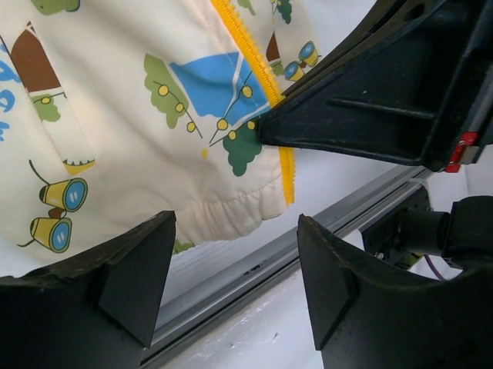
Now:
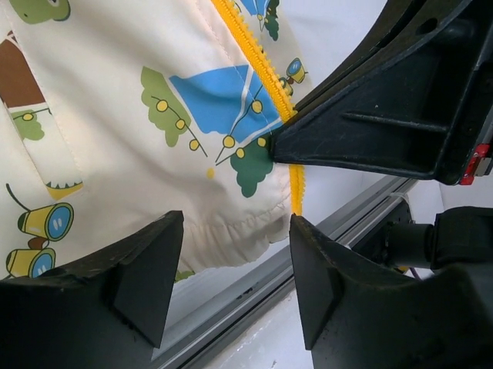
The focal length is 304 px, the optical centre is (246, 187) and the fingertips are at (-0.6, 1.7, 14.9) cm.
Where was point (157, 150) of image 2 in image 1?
[159, 131]
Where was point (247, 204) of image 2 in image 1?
[238, 183]
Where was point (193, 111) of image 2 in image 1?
[191, 95]
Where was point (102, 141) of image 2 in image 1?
[111, 123]
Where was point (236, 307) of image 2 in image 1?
[243, 282]
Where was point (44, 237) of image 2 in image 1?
[62, 208]
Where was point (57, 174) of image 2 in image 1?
[72, 153]
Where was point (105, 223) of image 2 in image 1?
[115, 197]
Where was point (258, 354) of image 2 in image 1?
[261, 325]
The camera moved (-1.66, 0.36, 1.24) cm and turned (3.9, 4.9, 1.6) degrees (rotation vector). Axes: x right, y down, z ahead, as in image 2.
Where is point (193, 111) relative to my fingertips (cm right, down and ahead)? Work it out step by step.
Same point in image 1: (191, 95)
Lens distortion: small
Corrected for the turn = (191, 95) rotated by (-3.9, -4.9, -1.6) degrees = (163, 118)
Shift in x = 163 - 193 = -30 px
Pixels from centre = 163 - 246 = -83 px
Depth = (focal length * move right - pixels from centre * move ahead) / shift = (304 * (-1.66) - (-83) * 1.24) / (-30) = (-504.64 - (-102.92)) / (-30) = -401.72 / (-30) = 13.4 cm
Right of the camera = (x - centre x) * depth / focal length = (193 - 246) * 13.4 / 304 = -2.3 cm
Down from the camera = (y - centre y) * depth / focal length = (111 - 187) * 13.4 / 304 = -3.4 cm
Offset = (right, down, depth) - fingertips = (-2.3, -3.4, 13.4) - (-0.6, 1.7, 14.9) = (-1.7, -5.1, -1.5) cm
Between the fingers? no
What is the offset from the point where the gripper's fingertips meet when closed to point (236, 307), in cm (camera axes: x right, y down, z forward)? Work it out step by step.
Same point in image 1: (243, 282)
Lens distortion: small, but the point shifts too little to triangulate reliably
Estimated depth: about 27.2 cm
Right of the camera: about -0.9 cm
Down from the camera: about 10.9 cm
Offset = (right, down, depth) - fingertips = (-0.9, 10.9, 27.2) - (-0.6, 1.7, 14.9) = (-0.3, 9.2, 12.3) cm
Between the fingers? no
